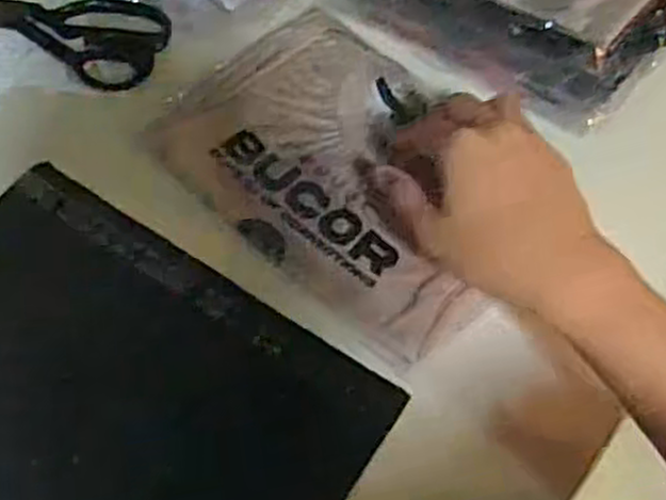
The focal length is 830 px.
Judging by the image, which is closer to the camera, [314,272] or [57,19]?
[314,272]

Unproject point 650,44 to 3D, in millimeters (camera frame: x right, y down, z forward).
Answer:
(216, -141, 584)

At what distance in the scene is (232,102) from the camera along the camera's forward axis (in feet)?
1.898

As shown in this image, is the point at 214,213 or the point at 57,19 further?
the point at 57,19

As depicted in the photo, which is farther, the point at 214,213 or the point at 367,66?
the point at 367,66

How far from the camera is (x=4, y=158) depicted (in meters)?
0.529

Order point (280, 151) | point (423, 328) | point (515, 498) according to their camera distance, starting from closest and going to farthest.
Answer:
point (515, 498) < point (423, 328) < point (280, 151)

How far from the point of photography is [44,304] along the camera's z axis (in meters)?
0.474

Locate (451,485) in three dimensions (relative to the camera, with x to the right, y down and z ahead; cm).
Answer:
(6.2, 12.4, 44.4)

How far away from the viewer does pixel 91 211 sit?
20.33 inches

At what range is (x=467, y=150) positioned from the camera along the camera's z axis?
0.446 m

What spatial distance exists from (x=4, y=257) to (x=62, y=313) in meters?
0.055

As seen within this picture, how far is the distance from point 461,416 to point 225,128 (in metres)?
0.250

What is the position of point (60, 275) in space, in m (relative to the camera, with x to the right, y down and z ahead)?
(-0.163, 0.015, 0.486)

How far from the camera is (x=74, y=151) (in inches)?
21.31

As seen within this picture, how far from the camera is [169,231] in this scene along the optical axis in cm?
51.5

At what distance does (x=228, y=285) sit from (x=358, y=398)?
104mm

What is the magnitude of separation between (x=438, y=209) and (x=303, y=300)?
0.325ft

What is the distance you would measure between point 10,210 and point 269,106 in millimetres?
188

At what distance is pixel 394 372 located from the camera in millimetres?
476

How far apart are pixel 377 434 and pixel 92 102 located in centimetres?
29.9

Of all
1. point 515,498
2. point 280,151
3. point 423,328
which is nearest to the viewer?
point 515,498

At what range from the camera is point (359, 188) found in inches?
21.38
